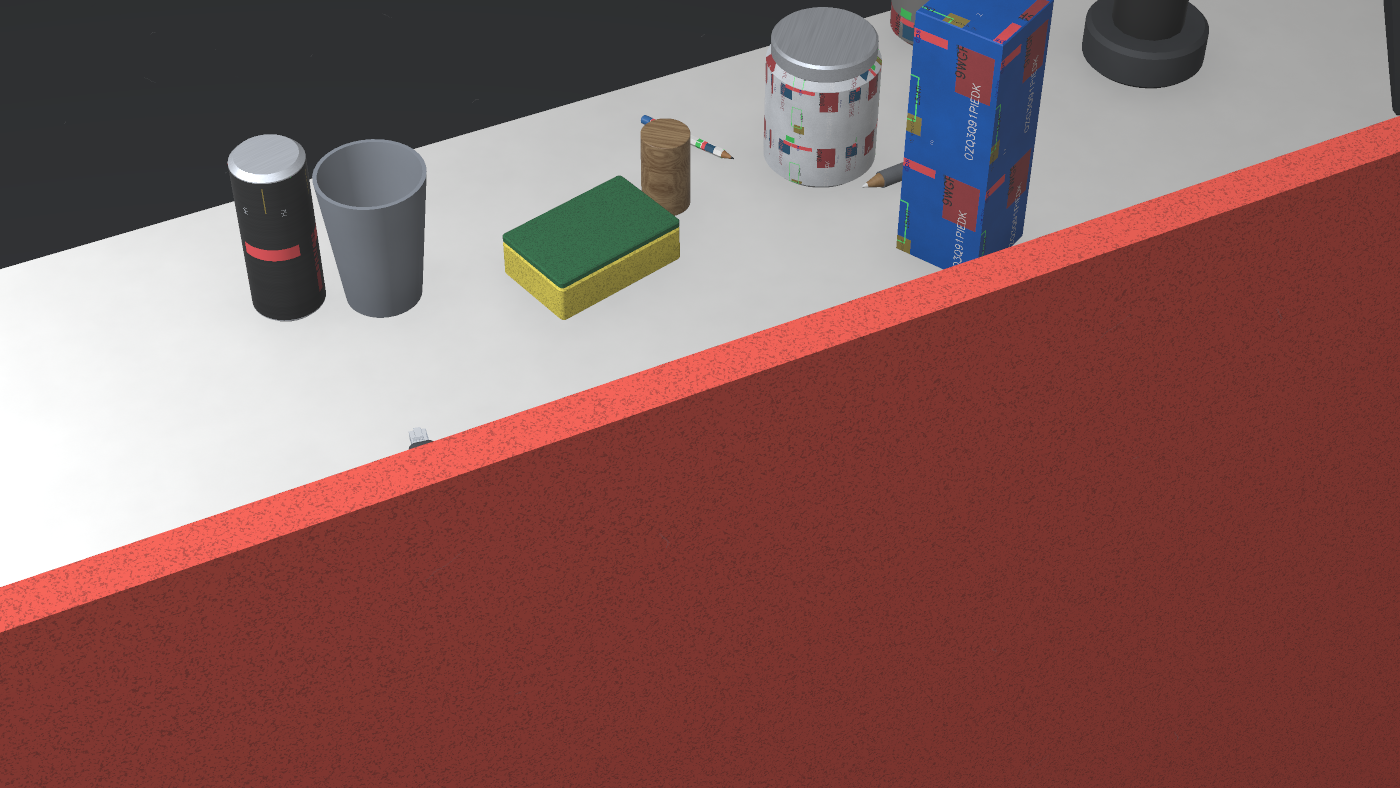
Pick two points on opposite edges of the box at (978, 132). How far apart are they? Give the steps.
Actual size ≈ 9.6 cm
Opposite edges: (906, 126), (1035, 137)
Size in the image = √((1035 − 906)² + (137 − 126)²) = 129 px
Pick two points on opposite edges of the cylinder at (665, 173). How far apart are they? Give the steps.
Actual size ≈ 6.7 cm
Opposite edges: (665, 118), (665, 207)
Size in the image = 207 − 118 = 89 px
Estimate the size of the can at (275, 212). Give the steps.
Actual size ≈ 13.8 cm
Opposite edges: (262, 135), (293, 320)
Size in the image = √((293 − 262)² + (320 − 135)²) = 188 px
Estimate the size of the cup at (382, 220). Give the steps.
Actual size ≈ 12.5 cm
Opposite edges: (359, 141), (408, 310)
Size in the image = √((408 − 359)² + (310 − 141)²) = 176 px
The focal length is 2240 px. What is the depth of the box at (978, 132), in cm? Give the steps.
Distance = focal length × actual size ÷ size in the image = 2240 × 9.6 ÷ 129 = 166.7 cm
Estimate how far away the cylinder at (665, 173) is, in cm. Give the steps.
Distance = focal length × actual size ÷ size in the image = 2240 × 6.7 ÷ 89 = 168.6 cm
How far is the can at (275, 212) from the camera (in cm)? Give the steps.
Distance = focal length × actual size ÷ size in the image = 2240 × 13.8 ÷ 188 = 164.4 cm
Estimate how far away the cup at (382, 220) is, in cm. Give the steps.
Distance = focal length × actual size ÷ size in the image = 2240 × 12.5 ÷ 176 = 159.1 cm
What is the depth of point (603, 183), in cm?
167.0
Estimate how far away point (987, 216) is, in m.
1.61
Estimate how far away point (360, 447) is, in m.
1.52
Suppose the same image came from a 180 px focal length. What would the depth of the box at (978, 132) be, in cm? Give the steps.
Distance = focal length × actual size ÷ size in the image = 180 × 9.6 ÷ 129 = 13.4 cm
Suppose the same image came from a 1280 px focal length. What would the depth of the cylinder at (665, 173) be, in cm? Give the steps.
Distance = focal length × actual size ÷ size in the image = 1280 × 6.7 ÷ 89 = 96.4 cm
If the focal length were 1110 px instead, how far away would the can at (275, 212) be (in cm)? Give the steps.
Distance = focal length × actual size ÷ size in the image = 1110 × 13.8 ÷ 188 = 81.5 cm
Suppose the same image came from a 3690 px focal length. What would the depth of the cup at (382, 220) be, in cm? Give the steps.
Distance = focal length × actual size ÷ size in the image = 3690 × 12.5 ÷ 176 = 262.1 cm
